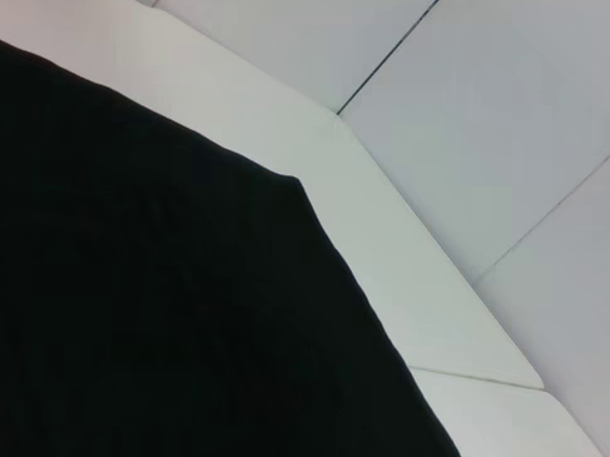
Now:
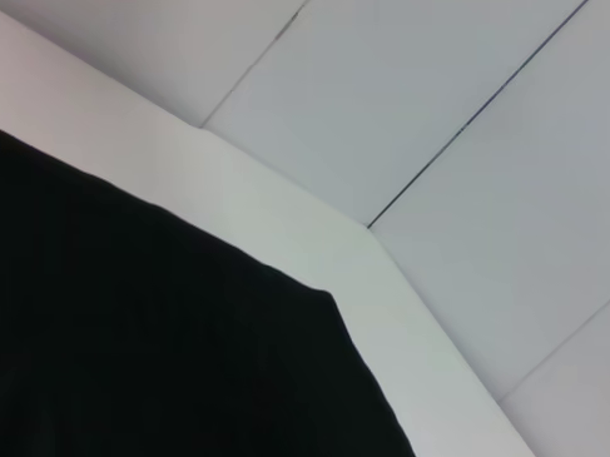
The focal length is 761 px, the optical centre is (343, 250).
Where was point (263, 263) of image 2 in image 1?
[224, 148]
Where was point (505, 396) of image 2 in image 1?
[479, 278]
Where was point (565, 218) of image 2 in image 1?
[540, 95]
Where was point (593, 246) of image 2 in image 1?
[568, 123]
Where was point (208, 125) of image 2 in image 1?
[161, 3]
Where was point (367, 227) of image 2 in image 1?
[336, 113]
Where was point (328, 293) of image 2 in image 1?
[296, 179]
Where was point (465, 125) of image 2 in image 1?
[436, 0]
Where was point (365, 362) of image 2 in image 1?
[335, 247]
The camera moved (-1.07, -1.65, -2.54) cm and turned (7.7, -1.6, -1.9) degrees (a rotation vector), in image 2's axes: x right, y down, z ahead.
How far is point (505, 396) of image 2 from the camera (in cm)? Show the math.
Same point in image 1: (479, 278)
Lens distortion: small
With the camera's turn undone = (479, 278) rotated by (-7.7, 1.6, 1.9) degrees = (500, 387)
Parallax in y = 387 - 396 = -9 px, too small to triangulate
Depth by eye ≈ 107.6 cm
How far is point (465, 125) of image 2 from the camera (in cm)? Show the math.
Same point in image 1: (436, 0)
Lens distortion: small
With the camera's turn undone = (436, 0) rotated by (-7.7, 1.6, 1.9) degrees = (461, 112)
Parallax in y = 112 - 125 = -13 px
Pixels from centre = 112 - 250 = -138 px
Depth = (focal length × move down - pixels from centre × move ahead) / parallax = (761 × (-1.65) - (-138) × (-2.54)) / (-13) = (-1255.65 - 350.52) / (-13) = -1606.17 / (-13) = 123.6 cm
